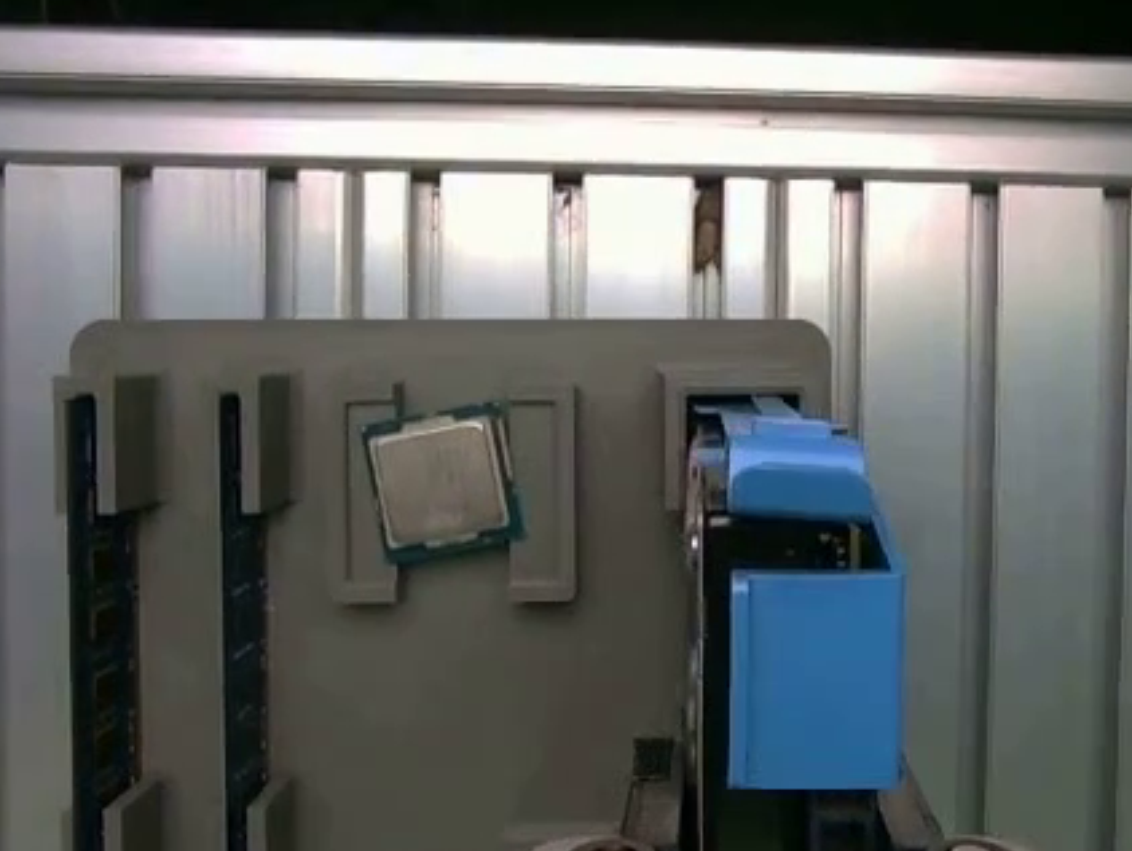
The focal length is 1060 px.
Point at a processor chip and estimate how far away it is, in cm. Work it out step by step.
Position in the image: (441, 465)
Endpoints: (377, 496), (511, 469)
Span in the image = sqrt((511 - 377)^2 + (496 - 469)^2) = 137 px
Real span ≈ 3.6 cm
Depth = focal length * real span / span in the image = 1060 * 3.6 / 137 = 27.9 cm
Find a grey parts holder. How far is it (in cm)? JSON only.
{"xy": [446, 710], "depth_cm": 29.1}
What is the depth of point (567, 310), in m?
0.302
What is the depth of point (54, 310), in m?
0.292
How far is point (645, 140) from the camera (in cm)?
30.1
